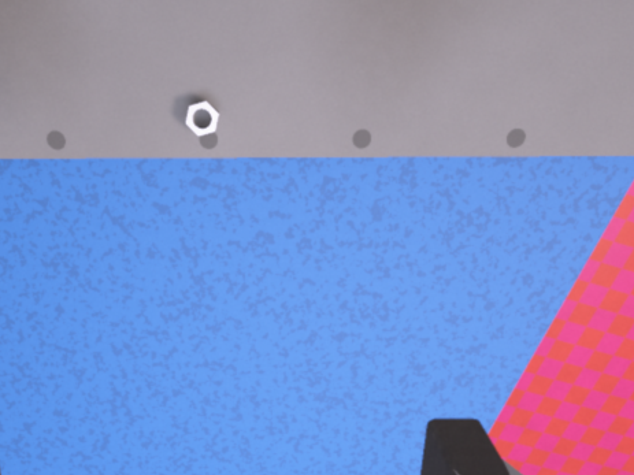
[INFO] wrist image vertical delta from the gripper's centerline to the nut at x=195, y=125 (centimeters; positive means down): -4.5
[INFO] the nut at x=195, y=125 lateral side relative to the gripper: left
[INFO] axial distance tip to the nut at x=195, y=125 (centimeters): 11.4
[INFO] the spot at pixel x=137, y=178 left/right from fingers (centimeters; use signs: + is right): -3.6
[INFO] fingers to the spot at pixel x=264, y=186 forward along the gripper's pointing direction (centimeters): 12.1
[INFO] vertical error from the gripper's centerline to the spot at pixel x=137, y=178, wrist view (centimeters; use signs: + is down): -2.6
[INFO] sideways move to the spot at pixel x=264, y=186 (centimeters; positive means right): 0.9
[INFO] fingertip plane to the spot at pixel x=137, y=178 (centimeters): 12.1
